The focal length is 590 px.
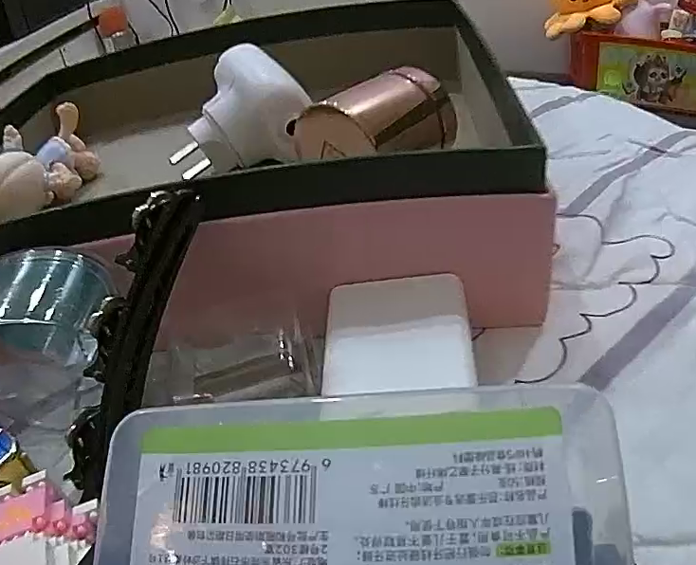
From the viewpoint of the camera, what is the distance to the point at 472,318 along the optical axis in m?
0.177

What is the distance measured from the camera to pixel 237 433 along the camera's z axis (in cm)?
9.2

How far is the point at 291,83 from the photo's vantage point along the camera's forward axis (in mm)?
252

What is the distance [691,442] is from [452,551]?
0.095 meters

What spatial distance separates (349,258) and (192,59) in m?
0.255

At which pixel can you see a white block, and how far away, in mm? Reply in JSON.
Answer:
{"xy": [399, 336], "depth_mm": 151}

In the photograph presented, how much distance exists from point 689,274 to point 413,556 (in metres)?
0.162

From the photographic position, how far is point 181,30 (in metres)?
1.377

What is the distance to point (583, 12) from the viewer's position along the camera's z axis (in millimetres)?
1029

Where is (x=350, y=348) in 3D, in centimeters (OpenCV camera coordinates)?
(0.1, 1.7, 15.0)

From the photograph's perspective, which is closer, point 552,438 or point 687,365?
point 552,438

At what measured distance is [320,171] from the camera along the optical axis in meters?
0.154

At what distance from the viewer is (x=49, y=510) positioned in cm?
12.5

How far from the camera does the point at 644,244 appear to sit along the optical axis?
7.84 inches

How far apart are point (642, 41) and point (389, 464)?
47.21 inches

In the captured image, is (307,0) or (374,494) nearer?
(374,494)

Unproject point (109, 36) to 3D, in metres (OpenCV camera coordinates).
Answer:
(-0.578, -0.633, 1.280)
